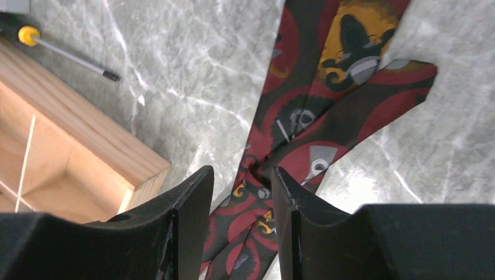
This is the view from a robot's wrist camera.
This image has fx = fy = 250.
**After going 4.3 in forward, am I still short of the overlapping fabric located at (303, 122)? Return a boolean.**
False

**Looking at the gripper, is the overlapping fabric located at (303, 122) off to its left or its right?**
That's right.

